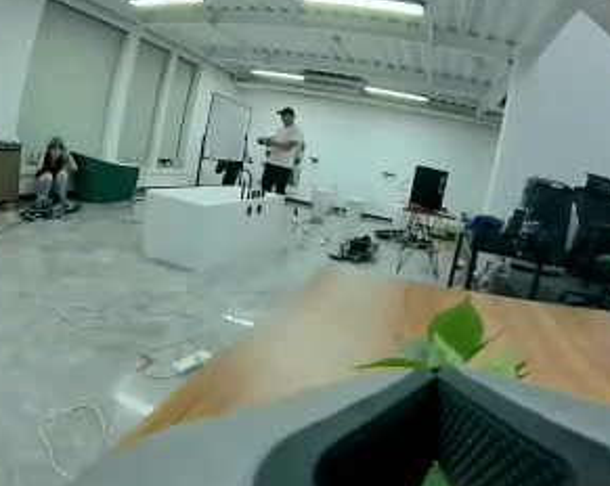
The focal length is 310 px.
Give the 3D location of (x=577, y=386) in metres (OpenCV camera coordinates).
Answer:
(0.467, 0.287, 0.408)

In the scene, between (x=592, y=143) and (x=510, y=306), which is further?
(x=592, y=143)

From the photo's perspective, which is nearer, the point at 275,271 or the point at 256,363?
the point at 256,363

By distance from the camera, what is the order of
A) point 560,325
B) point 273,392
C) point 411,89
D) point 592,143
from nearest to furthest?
point 273,392 < point 560,325 < point 592,143 < point 411,89

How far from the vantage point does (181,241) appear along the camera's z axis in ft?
9.905

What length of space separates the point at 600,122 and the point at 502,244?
2.879m

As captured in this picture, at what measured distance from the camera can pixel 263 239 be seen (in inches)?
151.70

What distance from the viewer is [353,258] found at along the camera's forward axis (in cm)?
375.1

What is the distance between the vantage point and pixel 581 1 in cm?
127.9

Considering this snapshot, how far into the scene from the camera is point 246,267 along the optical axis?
326.5cm

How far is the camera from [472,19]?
2.584 meters

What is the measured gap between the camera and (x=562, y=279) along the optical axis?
253.3 centimetres

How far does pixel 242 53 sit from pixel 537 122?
492.5cm

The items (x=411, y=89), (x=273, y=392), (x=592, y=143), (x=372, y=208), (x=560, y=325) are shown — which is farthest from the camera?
(x=372, y=208)

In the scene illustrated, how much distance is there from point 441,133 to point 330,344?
490.9 cm

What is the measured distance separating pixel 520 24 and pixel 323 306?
11.360ft

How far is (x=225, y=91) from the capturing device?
569.8cm

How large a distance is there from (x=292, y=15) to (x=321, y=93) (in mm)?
1632

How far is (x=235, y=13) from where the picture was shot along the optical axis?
400.5cm

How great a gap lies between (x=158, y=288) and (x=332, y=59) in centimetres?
426.3

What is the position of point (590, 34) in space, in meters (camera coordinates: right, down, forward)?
(3.312, -2.725, 2.351)

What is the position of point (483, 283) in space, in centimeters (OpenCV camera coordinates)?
(123.4, 31.8, 199.6)

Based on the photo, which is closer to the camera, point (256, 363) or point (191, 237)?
point (256, 363)
